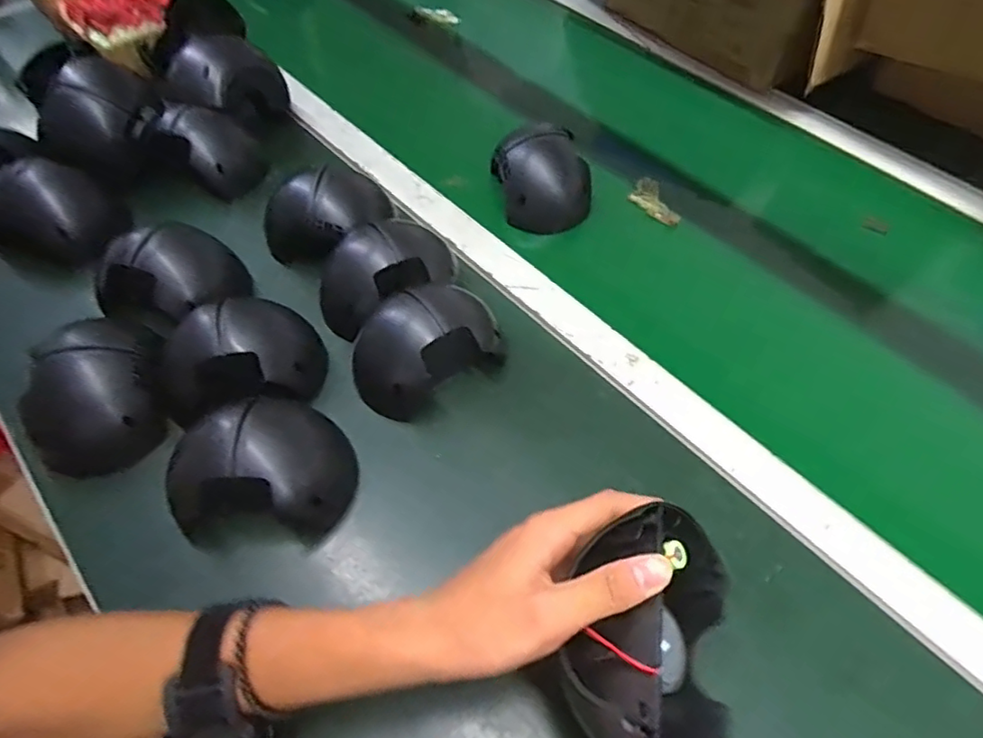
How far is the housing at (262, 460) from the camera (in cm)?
44.8
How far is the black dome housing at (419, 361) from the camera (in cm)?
50.5
